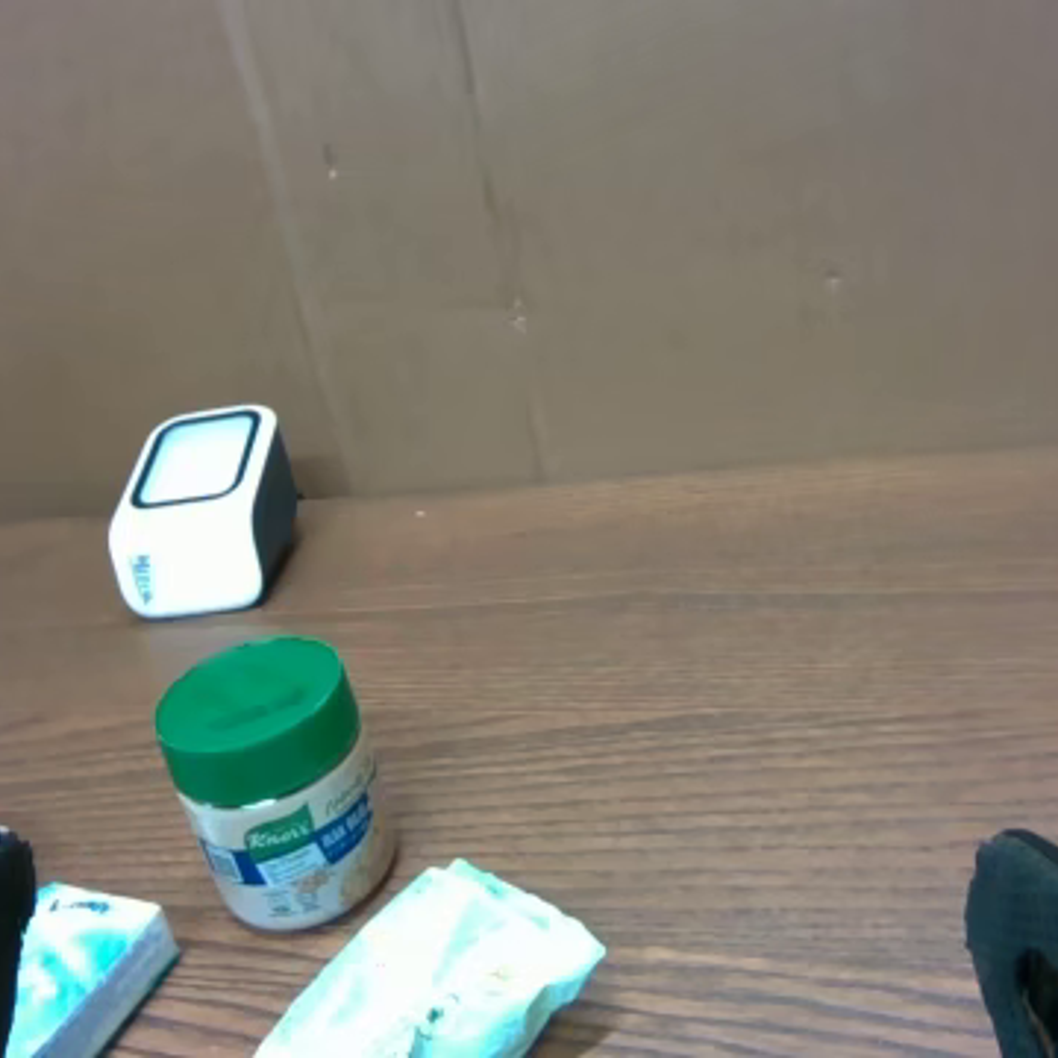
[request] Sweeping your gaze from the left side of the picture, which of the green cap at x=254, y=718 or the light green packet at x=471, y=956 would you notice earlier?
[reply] The green cap.
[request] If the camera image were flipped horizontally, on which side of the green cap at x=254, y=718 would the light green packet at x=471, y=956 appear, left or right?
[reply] Left.
